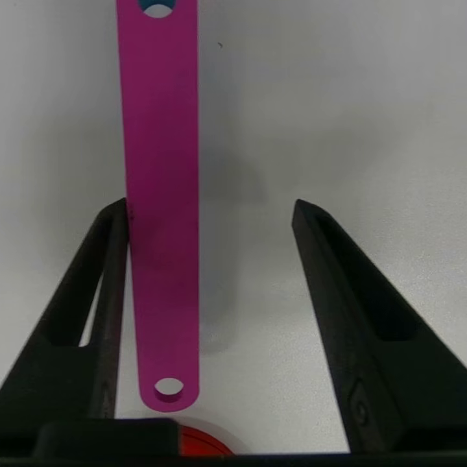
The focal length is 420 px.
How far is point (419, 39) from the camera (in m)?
0.117
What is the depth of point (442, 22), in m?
0.116
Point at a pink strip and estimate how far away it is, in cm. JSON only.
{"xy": [158, 39], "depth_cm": 9.9}
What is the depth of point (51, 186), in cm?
14.1
